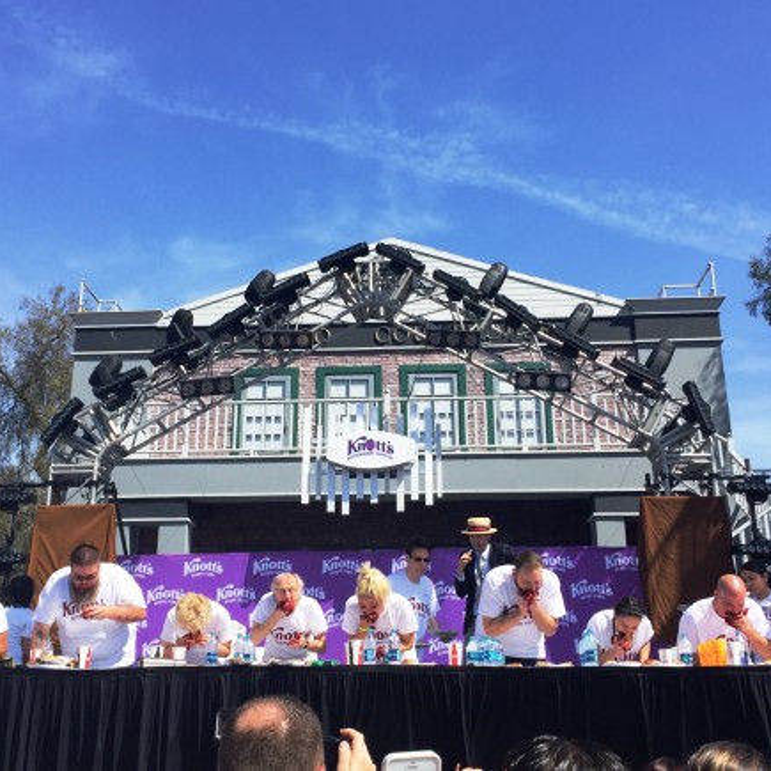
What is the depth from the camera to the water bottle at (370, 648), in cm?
564.8
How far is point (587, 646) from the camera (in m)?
5.566
